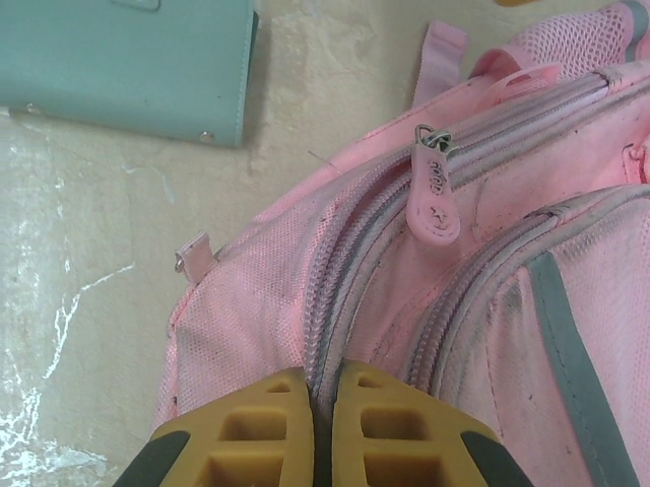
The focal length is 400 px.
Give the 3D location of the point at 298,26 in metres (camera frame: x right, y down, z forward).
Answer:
(-0.016, -0.122, 0.222)

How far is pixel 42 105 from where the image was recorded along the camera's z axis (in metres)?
0.170

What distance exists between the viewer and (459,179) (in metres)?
0.132

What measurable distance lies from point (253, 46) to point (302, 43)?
29 mm

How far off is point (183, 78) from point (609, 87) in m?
0.185

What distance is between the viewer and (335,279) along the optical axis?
0.313 feet

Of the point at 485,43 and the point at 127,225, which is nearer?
the point at 127,225

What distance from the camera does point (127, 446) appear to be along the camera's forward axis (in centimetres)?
16.2

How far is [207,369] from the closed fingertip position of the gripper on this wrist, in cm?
3.7

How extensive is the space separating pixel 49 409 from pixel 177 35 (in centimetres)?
17.3

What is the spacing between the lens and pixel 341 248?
0.099 m

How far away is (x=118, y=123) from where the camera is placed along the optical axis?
0.178 meters

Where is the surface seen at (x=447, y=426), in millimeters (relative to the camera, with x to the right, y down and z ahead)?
(20, 31, 65)

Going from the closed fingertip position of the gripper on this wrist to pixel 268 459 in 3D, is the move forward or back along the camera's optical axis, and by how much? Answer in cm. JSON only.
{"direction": "back", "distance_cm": 3.5}

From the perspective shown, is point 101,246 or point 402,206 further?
point 101,246

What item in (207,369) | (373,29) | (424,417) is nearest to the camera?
(424,417)

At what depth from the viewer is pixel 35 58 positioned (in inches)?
6.61

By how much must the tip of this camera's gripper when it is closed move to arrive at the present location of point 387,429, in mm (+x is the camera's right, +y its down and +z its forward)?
(10, -1, -20)

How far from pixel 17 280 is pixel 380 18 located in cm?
23.4

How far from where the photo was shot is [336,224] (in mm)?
102

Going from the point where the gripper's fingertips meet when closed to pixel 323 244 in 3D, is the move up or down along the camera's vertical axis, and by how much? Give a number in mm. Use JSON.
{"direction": "up", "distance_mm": 35}

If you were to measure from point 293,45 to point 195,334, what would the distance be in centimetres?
17.4

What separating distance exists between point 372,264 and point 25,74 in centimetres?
17.1

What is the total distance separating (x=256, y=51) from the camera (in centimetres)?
21.2

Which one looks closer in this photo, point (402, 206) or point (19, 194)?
point (402, 206)

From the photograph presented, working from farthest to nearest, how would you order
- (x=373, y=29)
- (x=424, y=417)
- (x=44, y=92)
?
1. (x=373, y=29)
2. (x=44, y=92)
3. (x=424, y=417)

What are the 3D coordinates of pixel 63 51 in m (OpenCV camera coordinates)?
(-0.116, -0.084, 0.172)
